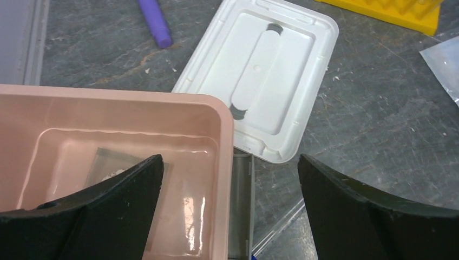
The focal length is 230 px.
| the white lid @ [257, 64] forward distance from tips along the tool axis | 27.0 centimetres. |
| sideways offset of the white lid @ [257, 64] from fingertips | Right by 4.6 centimetres. |
